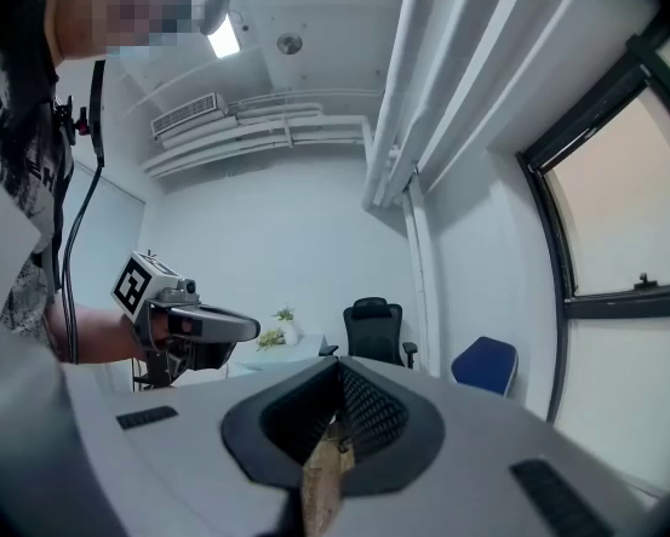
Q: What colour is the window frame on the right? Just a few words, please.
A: Black or very dark
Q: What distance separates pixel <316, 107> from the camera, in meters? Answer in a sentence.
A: Measured from the camera, pixel <316, 107> is 1.51 m away.
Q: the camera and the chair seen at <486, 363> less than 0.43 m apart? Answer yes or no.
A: No.
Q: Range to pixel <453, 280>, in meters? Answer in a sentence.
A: Seen from the camera, pixel <453, 280> lies at a depth of 1.17 m.
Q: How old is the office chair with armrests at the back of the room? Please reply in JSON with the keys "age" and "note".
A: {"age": null, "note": "The photo can't show how old the chair is."}
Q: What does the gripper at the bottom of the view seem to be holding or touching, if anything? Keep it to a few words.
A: A brownish, flat-looking piece of something
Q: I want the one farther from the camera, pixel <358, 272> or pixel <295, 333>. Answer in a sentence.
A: Of pixel <358, 272> and pixel <295, 333>, the more distant from the viewpoint is pixel <358, 272>.
